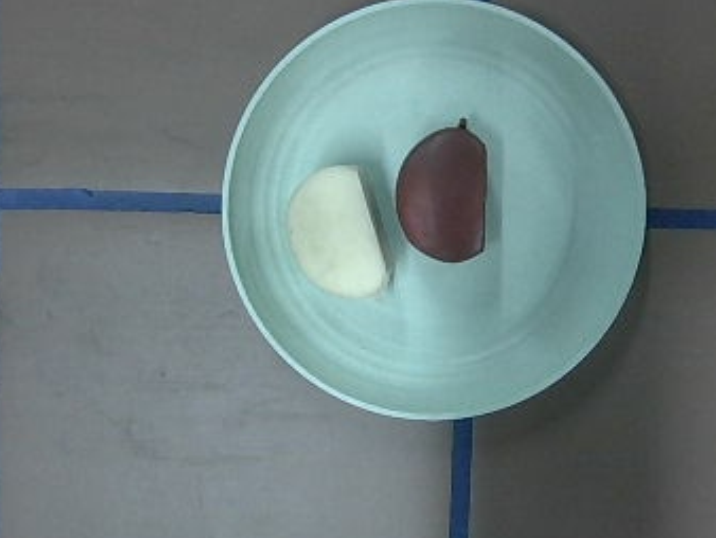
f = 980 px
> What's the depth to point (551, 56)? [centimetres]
Depth: 45.6 cm.
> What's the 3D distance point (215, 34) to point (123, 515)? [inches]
The distance is about 9.8 in.
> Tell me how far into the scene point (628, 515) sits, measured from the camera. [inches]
Point (628, 515) sits about 19.3 in away.
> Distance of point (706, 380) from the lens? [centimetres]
Somewhere near 48.3 cm.
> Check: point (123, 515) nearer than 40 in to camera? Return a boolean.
true
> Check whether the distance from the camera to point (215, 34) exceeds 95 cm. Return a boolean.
false
